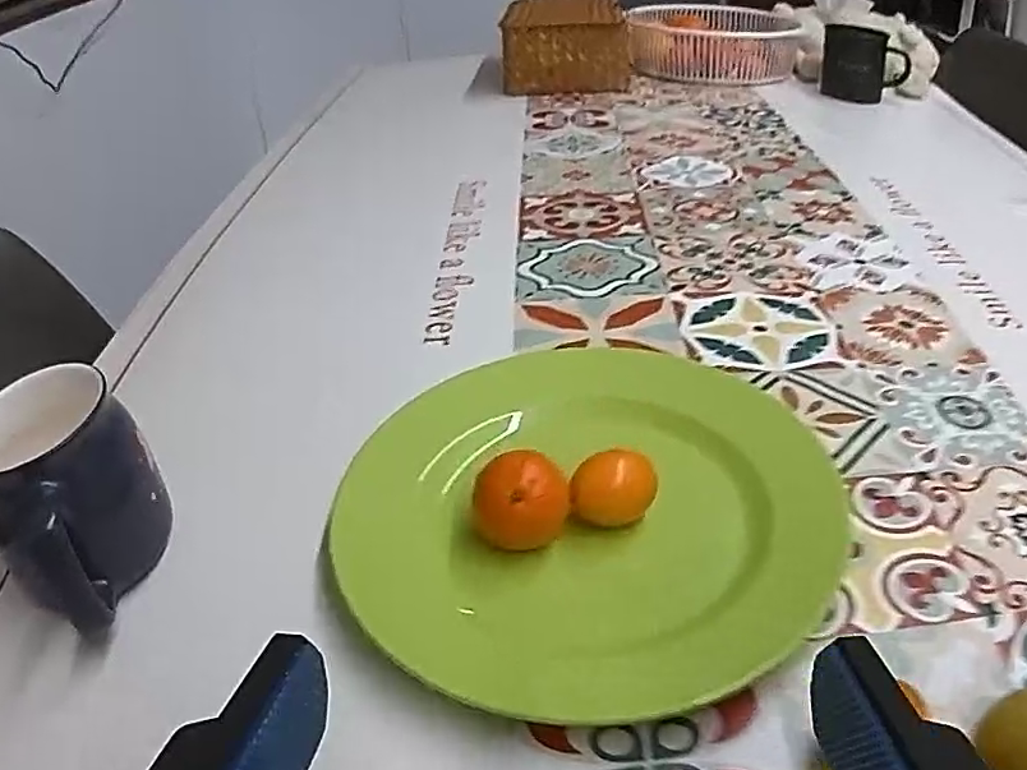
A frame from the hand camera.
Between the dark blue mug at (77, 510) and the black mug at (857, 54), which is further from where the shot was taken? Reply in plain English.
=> the black mug
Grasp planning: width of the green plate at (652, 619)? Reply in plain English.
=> Looks like 21.5cm.
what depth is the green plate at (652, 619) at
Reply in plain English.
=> It's 29.6cm away.
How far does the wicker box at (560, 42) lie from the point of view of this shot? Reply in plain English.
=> The wicker box at (560, 42) sits about 87.3cm away.
